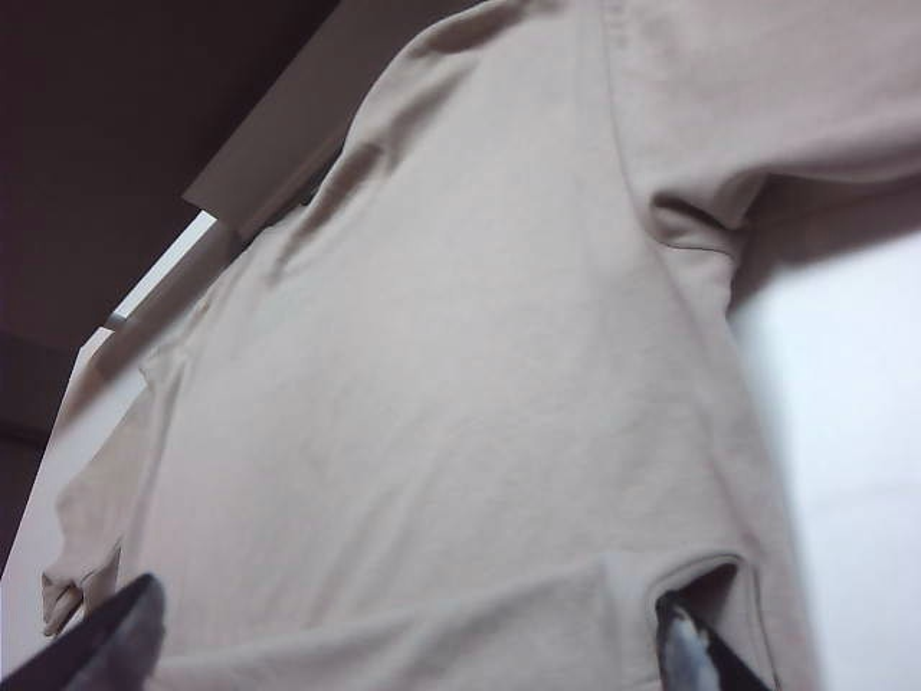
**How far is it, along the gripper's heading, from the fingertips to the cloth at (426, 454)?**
around 154 millimeters

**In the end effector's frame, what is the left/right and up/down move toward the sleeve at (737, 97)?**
99 millimeters right, 35 millimeters up

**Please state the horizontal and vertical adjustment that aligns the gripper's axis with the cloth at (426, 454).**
13 millimeters left, 107 millimeters down

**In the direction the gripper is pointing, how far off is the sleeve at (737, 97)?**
around 182 millimeters

